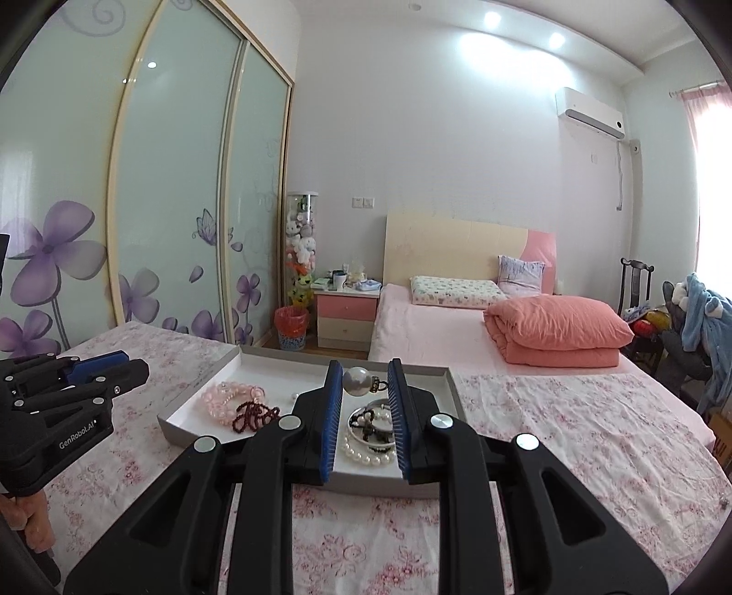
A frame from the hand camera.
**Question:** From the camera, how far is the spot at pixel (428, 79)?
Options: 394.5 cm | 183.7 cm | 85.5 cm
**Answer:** 183.7 cm

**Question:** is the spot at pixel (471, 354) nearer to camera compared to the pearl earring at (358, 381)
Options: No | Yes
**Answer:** No

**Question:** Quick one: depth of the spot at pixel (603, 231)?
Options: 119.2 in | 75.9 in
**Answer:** 75.9 in

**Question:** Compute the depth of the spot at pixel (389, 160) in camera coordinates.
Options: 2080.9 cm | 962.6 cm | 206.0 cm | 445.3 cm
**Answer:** 206.0 cm

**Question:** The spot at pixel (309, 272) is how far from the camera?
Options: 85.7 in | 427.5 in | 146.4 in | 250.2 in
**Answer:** 85.7 in

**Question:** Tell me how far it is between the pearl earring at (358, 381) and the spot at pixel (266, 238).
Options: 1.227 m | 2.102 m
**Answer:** 2.102 m

